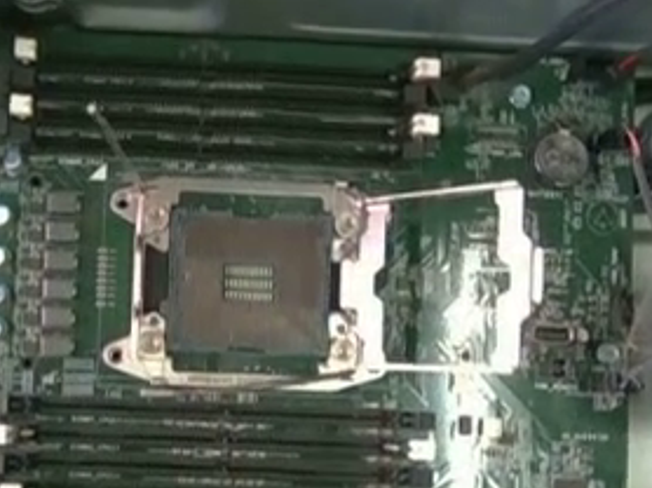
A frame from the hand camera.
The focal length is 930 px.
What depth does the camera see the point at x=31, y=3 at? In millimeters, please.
318 mm

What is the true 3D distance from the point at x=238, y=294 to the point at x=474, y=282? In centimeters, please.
8.8 cm

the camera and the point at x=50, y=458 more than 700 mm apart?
nope

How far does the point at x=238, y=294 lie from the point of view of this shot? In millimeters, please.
338 mm

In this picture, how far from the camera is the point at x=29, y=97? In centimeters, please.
31.8 cm

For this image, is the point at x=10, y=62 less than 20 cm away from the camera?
nope

